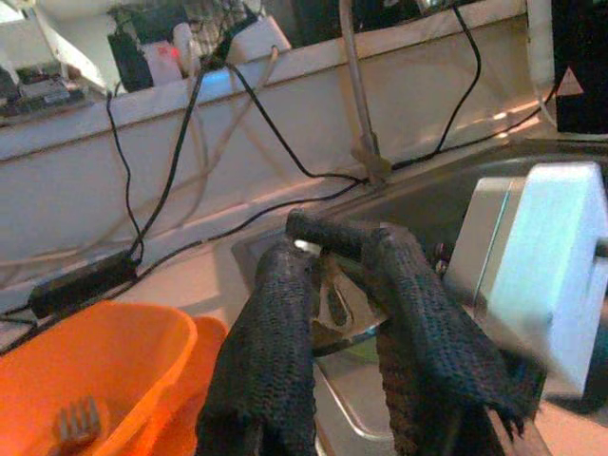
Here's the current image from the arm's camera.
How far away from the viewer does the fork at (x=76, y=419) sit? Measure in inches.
10.7in.

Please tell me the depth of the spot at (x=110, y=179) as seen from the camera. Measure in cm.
52.4cm.

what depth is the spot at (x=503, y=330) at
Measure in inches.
3.3in.

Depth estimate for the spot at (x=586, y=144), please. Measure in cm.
55.6cm.

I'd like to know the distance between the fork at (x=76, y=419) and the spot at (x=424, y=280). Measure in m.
0.299m.

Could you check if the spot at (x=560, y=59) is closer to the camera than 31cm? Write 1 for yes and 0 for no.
0

